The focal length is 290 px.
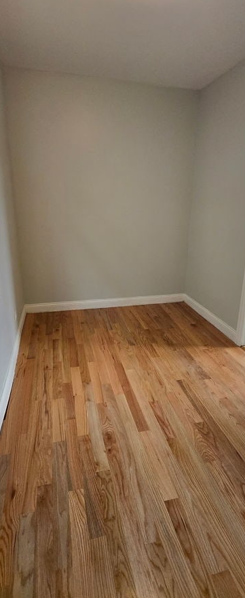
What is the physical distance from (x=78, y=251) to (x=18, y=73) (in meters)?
1.77

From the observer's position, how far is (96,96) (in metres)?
2.74

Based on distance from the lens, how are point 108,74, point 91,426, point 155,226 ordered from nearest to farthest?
point 91,426
point 108,74
point 155,226

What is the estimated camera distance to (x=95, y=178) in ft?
9.86

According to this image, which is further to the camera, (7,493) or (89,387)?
(89,387)

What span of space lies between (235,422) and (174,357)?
2.53 ft

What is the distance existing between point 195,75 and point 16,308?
9.17 ft

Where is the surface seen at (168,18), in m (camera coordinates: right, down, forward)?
(0.30, -1.86, 1.77)

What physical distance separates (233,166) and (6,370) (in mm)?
2566

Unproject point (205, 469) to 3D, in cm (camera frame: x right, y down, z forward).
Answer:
(42, 86, 150)

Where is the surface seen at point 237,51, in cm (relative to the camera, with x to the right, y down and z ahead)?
(91, -196, 213)

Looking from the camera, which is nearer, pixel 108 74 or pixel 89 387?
pixel 89 387

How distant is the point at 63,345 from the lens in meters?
2.66

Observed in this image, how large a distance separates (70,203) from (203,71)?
1.76m

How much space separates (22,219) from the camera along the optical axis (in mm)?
2977

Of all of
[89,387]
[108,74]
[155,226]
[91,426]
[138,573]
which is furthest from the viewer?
[155,226]

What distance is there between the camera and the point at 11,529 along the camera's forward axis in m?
1.24

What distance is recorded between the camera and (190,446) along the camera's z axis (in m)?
1.63

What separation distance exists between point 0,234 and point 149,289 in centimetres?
199

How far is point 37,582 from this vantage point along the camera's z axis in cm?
109

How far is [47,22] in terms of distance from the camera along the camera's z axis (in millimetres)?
1816

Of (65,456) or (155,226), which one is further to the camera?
(155,226)

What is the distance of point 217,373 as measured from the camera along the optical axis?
228 centimetres
